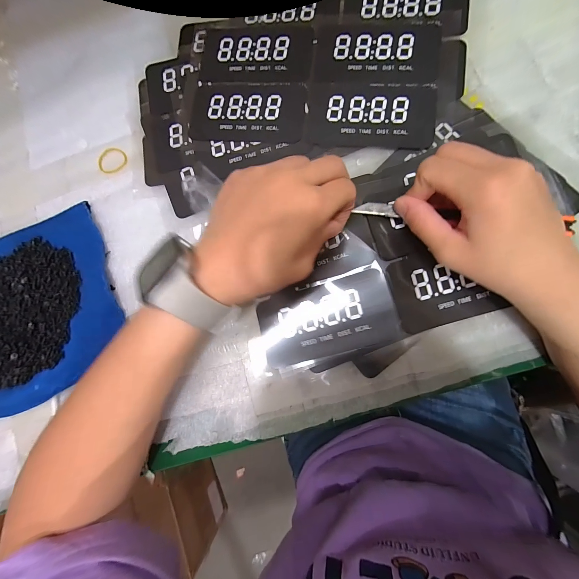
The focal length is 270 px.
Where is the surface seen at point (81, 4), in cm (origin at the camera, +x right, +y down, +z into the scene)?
(-23.2, -31.7, 30.0)

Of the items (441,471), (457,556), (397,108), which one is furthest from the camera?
(441,471)

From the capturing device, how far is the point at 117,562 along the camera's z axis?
16.9 centimetres

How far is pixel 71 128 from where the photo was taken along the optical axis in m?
0.281

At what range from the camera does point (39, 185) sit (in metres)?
0.281

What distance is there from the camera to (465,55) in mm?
237

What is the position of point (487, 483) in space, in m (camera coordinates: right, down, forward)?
(0.225, 0.221, 0.307)

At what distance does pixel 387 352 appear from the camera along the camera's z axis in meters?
0.219

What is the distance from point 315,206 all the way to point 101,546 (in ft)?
0.847

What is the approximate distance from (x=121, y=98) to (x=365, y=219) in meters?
0.279

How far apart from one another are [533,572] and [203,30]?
0.522m

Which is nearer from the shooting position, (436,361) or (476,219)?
(476,219)

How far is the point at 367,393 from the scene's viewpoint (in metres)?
0.224

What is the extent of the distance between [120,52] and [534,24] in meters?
0.396

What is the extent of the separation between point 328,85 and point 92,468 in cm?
35.7

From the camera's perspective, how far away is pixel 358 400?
0.226 meters

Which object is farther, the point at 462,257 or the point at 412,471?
the point at 412,471

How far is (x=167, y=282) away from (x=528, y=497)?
445 mm

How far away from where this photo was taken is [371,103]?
0.244m

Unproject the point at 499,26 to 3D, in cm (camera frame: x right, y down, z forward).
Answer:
(18.4, -23.1, 23.7)

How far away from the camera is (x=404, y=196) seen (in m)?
0.208

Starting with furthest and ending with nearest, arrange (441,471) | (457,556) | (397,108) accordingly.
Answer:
(441,471), (397,108), (457,556)

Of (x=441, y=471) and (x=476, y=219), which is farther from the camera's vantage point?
(x=441, y=471)
